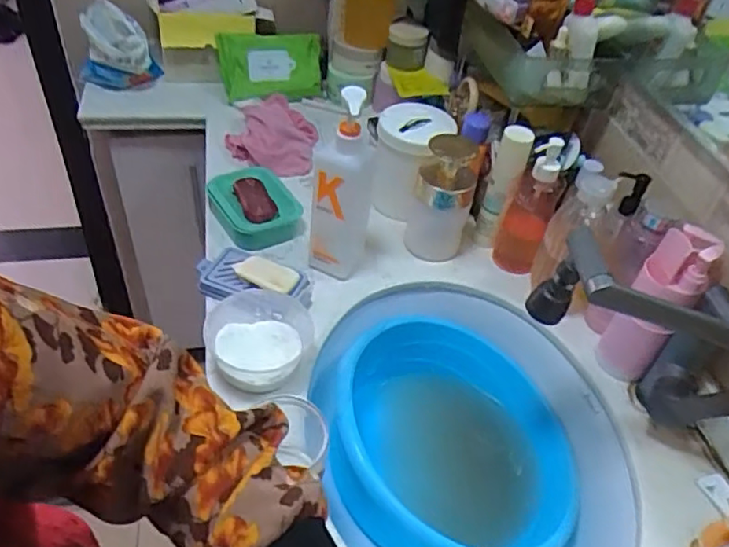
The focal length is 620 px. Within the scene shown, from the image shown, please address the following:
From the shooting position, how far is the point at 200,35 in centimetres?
104.2

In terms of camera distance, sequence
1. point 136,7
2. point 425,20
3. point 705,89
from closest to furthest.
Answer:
point 705,89, point 136,7, point 425,20

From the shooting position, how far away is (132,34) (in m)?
1.047

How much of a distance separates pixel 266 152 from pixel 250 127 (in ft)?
0.196

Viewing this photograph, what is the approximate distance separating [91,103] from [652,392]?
39.61 inches

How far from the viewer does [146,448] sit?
32.3 centimetres

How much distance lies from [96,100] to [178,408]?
0.929 m

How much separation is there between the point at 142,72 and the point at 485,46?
0.578m

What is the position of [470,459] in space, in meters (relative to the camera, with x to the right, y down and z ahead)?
(0.140, 0.245, 0.824)

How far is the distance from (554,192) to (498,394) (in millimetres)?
277

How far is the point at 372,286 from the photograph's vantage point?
0.844 metres

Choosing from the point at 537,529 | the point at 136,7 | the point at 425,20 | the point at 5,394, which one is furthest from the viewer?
the point at 425,20

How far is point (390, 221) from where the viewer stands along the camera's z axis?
36.80 inches

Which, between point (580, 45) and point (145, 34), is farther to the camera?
point (145, 34)

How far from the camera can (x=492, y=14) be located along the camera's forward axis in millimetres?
826

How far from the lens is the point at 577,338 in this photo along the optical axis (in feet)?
2.685

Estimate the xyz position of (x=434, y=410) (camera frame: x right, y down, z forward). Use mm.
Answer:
(95, 187, 851)

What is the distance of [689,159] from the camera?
721 millimetres

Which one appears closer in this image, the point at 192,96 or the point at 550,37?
the point at 550,37

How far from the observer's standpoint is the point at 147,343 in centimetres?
35.0

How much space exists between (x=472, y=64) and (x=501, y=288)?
0.399 metres

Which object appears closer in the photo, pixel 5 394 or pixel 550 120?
pixel 5 394

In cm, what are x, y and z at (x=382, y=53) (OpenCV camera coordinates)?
(3.1, -38.1, 107.0)
